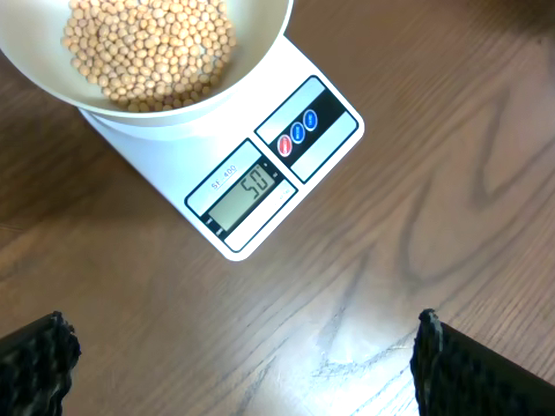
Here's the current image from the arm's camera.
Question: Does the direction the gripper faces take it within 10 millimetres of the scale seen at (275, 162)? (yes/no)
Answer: no

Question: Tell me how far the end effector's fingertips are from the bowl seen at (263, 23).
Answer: roughly 205 millimetres

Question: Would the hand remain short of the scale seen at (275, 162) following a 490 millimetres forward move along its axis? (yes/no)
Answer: no

